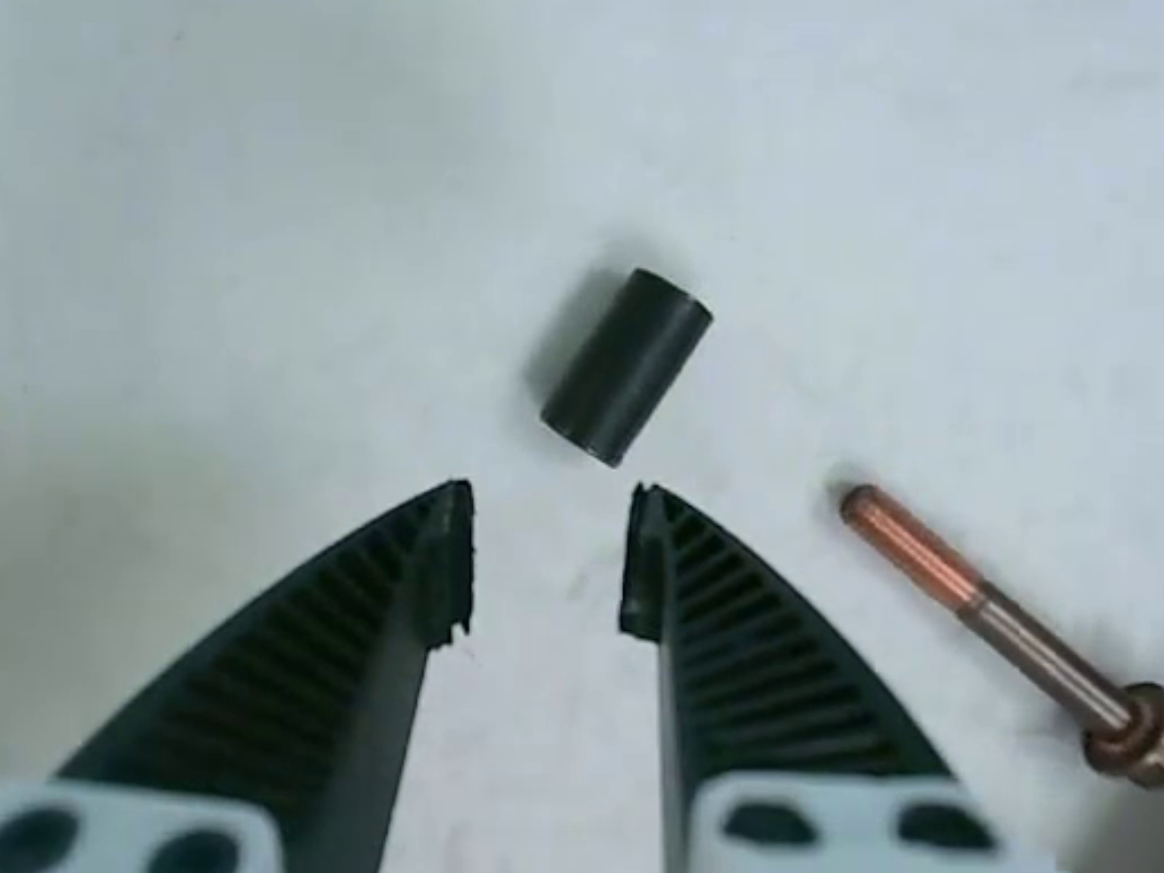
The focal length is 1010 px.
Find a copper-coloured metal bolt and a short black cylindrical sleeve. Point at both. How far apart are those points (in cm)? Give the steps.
Copper-coloured metal bolt: at (1013, 630), depth ≈ 19.0 cm
Short black cylindrical sleeve: at (628, 368), depth ≈ 18.7 cm
Difference in the image plane ≈ 8.7 cm
Depth difference = 19.0 − 18.7 = 0.3 cm
Straight-line distance = √(difference in the image plane² + depth difference²) = √(8.7² + 0.3²) = 8.7 cm
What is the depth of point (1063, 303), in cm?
20.0
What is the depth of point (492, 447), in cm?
19.8
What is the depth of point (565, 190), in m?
0.198
